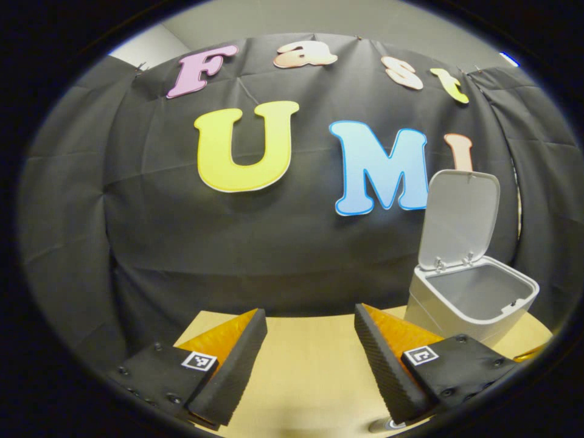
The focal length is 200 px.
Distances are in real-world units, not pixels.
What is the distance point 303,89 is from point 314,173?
1.170 feet

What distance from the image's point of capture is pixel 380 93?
508 millimetres

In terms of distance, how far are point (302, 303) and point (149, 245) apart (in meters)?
0.665

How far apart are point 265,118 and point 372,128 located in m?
0.348

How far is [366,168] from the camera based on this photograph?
0.546 m

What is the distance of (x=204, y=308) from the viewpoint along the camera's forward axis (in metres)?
0.653

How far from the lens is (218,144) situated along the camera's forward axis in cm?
57.2

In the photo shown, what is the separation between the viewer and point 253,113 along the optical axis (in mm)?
557

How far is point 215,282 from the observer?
631mm

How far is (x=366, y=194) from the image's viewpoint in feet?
1.827

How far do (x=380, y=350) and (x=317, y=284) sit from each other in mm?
555

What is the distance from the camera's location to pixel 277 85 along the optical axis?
0.538 m

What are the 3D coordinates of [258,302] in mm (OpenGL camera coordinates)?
(-123, -335, -626)

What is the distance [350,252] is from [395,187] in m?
0.277

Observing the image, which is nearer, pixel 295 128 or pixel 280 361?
pixel 280 361

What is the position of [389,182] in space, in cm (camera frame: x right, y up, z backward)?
(30.0, 13.1, -54.4)

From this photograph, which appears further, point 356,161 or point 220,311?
point 220,311

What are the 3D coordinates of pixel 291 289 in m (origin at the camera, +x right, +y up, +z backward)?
(-0.005, -0.264, -0.609)

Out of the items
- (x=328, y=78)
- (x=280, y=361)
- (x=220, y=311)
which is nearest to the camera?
(x=280, y=361)

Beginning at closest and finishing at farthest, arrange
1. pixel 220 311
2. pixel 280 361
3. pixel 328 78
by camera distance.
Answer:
pixel 280 361, pixel 328 78, pixel 220 311

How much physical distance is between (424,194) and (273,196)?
19.64 inches

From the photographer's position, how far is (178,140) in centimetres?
58.8
